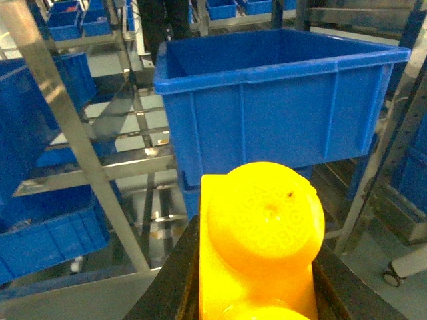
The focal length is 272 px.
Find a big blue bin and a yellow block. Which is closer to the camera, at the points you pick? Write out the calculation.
Big blue bin: at (281, 100), depth ≈ 36.9 cm
Yellow block: at (261, 239), depth ≈ 6.4 cm
Depths: 6.4 < 36.9
Answer: yellow block
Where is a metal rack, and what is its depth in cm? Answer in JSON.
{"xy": [73, 140], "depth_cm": 48.3}
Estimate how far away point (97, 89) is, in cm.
113.0
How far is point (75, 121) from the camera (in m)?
0.46
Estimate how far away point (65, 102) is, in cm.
44.1
